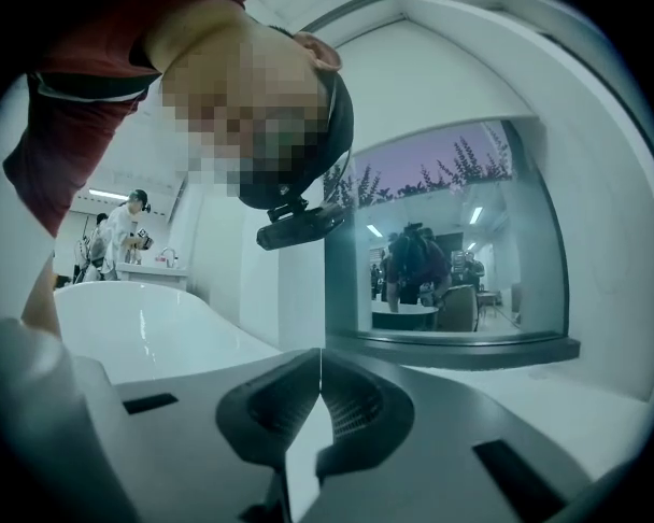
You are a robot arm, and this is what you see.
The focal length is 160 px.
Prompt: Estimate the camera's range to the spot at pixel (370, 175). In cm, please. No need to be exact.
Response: Depth: 60 centimeters.

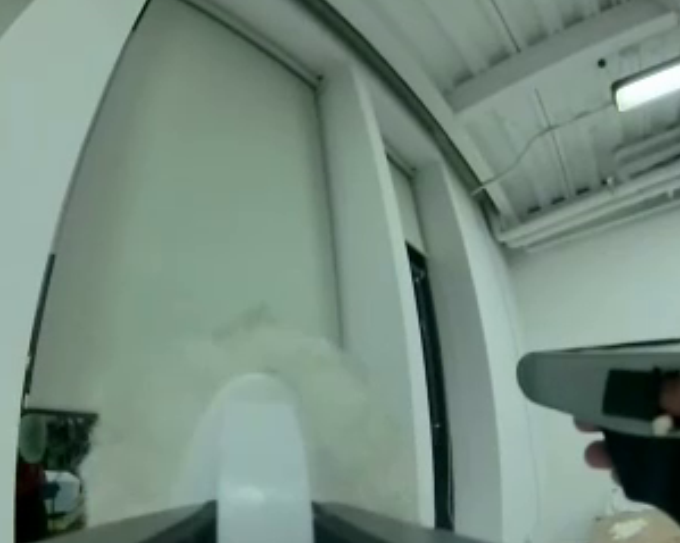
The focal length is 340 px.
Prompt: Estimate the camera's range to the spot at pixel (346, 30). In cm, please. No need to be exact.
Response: Depth: 152 centimeters.

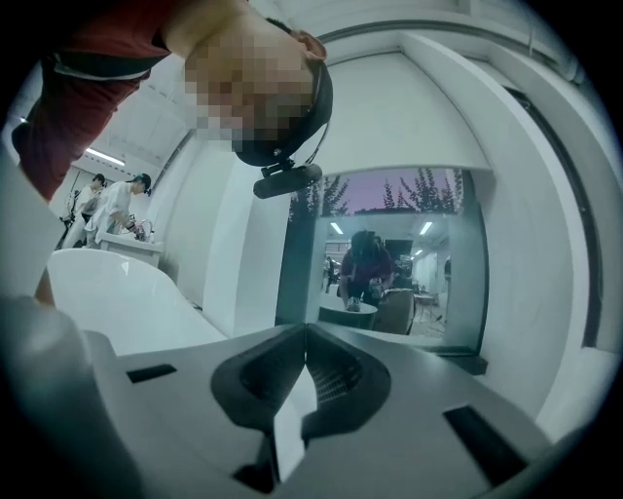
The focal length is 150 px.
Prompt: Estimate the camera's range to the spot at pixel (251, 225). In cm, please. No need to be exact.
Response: Depth: 44 centimeters.

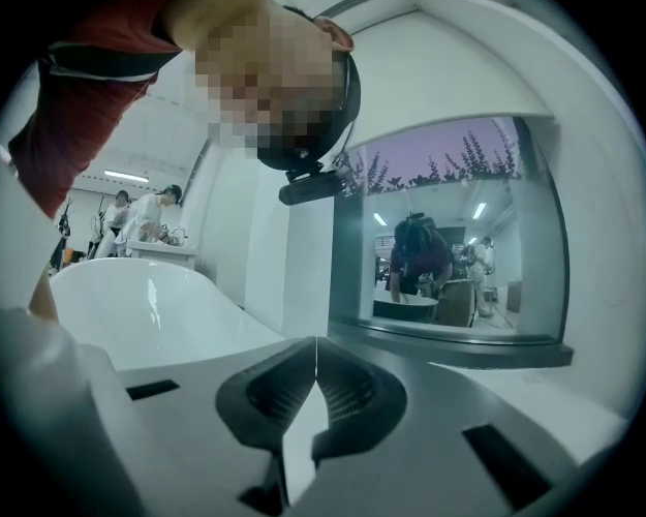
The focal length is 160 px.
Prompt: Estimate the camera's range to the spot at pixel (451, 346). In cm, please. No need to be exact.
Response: Depth: 34 centimeters.

